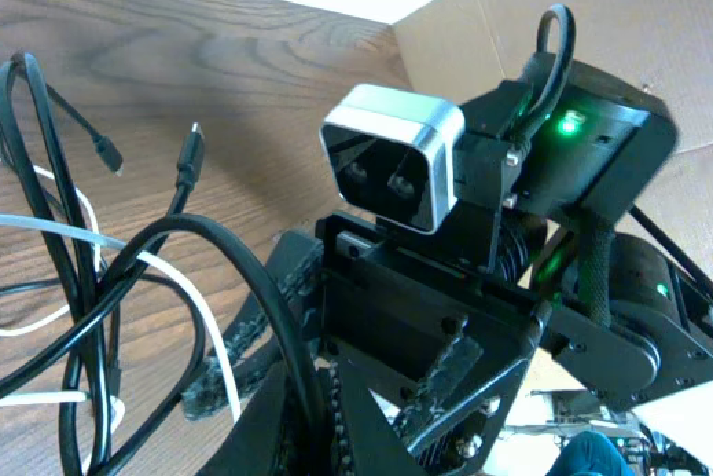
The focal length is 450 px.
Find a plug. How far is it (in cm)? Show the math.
Position in the image: (107, 152)
Opposite edges: (97, 138), (121, 170)
Apparent size = √((121 − 97)² + (170 − 138)²) = 40 px
True size ≈ 3.2 cm
Distance = focal length × true size / apparent size = 450 × 3.2 / 40 = 36.0 cm
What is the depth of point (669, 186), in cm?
71.5
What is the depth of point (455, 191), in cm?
14.7
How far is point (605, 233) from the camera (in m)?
0.194
